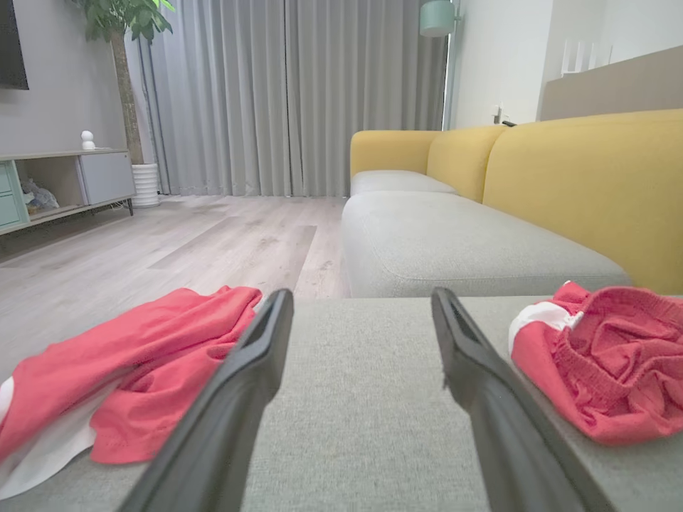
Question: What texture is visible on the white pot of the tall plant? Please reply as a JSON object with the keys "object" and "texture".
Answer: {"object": "white plant pot", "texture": "horizontal ridges"}

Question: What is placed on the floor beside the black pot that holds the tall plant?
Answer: The plant's pot is white, not black.

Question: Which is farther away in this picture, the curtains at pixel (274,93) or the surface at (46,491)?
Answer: the curtains at pixel (274,93)

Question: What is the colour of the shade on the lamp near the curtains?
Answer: Pale teal green

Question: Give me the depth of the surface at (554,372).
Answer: 251 millimeters

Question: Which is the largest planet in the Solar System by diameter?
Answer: Jupiter

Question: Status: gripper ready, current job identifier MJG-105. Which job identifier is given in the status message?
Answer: MJG-105

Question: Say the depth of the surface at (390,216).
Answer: 1077 millimeters

